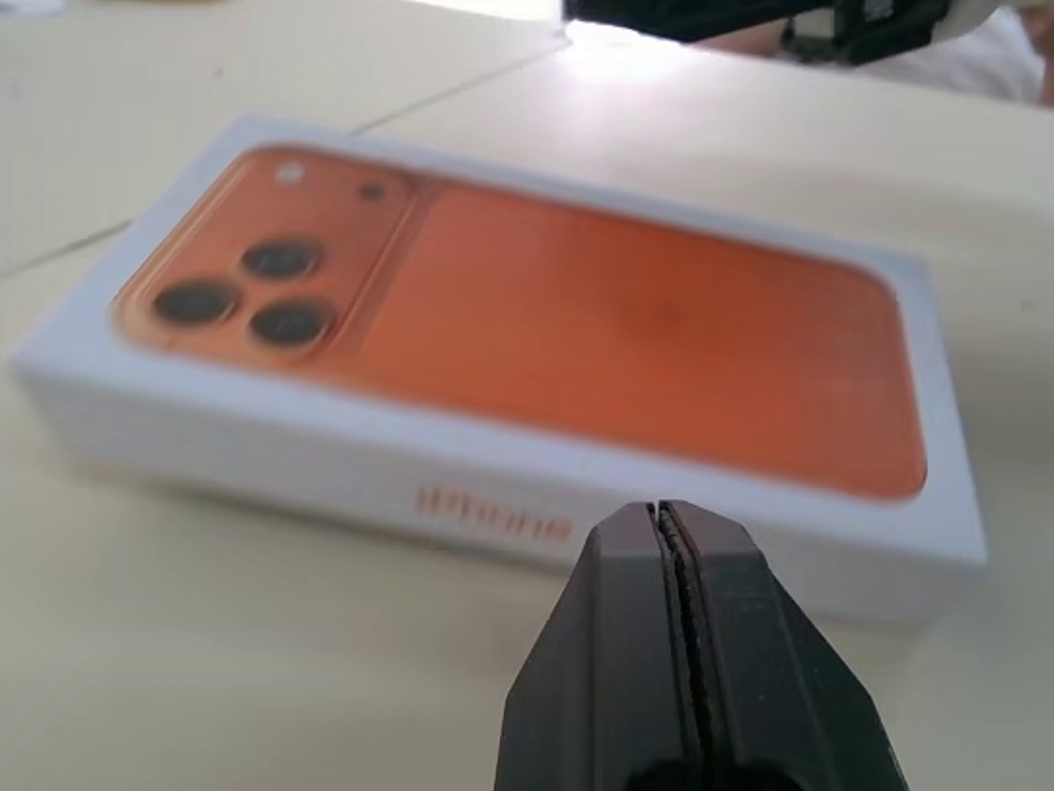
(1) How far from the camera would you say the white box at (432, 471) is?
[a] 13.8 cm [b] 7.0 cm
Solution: a
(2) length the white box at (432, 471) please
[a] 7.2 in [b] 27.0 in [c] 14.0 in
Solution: a
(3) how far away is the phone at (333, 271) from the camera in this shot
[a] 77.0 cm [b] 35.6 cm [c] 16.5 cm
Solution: c
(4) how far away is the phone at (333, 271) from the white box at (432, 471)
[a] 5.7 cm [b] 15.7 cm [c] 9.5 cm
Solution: a
